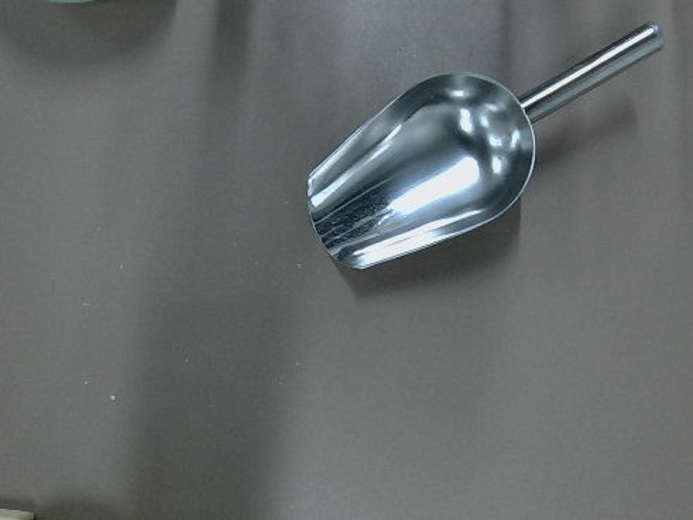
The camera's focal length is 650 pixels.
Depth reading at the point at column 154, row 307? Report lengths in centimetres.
Roughly 42.6 cm from the viewpoint.

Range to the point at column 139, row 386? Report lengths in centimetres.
41.9 cm.

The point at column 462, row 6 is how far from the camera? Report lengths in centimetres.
It's 44.8 cm away.

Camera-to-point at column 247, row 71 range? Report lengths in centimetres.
Roughly 44.7 cm from the viewpoint.

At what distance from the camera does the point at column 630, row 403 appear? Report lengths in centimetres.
Somewhere near 40.4 cm.

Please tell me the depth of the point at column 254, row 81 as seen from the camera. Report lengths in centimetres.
It's roughly 44.6 cm from the lens.

